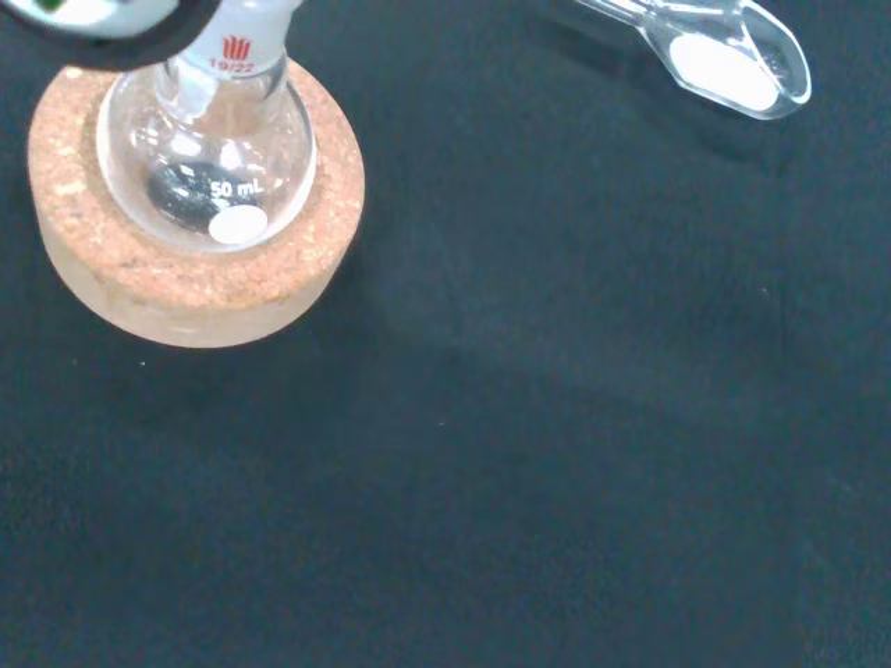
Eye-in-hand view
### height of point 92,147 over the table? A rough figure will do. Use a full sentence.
Measured up from the table, point 92,147 is at 3 centimeters.

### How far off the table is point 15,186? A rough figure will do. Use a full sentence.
Measured up from the table, point 15,186 is at 0 centimeters.

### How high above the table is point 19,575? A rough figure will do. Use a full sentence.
Point 19,575 is 0 centimeters above the table.

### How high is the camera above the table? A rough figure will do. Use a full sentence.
The camera is 22 centimeters above the table.

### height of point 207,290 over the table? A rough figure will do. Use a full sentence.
Relative to the table, the height of point 207,290 is 3 centimeters.

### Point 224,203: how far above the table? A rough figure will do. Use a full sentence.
Measured up from the table, point 224,203 is at 4 centimeters.

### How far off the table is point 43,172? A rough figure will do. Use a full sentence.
Point 43,172 is 3 centimeters above the table.

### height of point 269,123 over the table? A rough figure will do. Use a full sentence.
Point 269,123 is 5 centimeters above the table.

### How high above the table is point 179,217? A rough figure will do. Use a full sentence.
Measured up from the table, point 179,217 is at 3 centimeters.

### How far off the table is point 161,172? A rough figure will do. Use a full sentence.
Point 161,172 is 4 centimeters above the table.

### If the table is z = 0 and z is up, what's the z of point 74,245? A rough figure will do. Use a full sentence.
Point 74,245 is 3 centimeters above the table.

